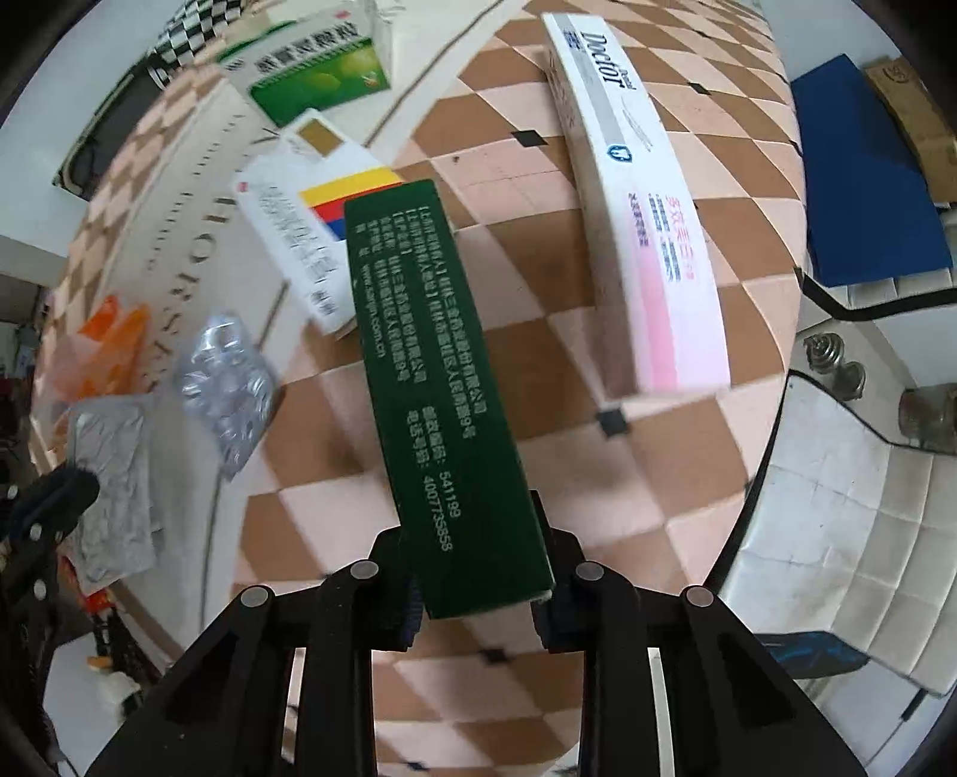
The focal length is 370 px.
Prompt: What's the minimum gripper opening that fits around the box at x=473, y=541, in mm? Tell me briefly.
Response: Measured across, the box at x=473, y=541 comes to 27 mm.

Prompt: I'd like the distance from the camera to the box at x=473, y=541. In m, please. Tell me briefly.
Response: In camera coordinates, the box at x=473, y=541 has a depth of 0.074 m.

